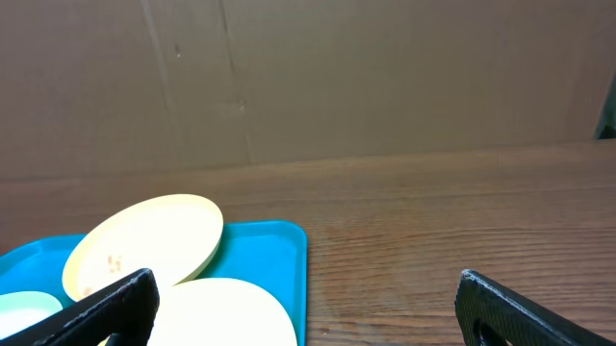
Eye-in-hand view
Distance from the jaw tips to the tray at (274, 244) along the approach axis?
Approximately 0.251 m
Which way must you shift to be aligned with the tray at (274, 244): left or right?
Left
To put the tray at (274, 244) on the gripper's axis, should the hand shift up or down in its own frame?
Down
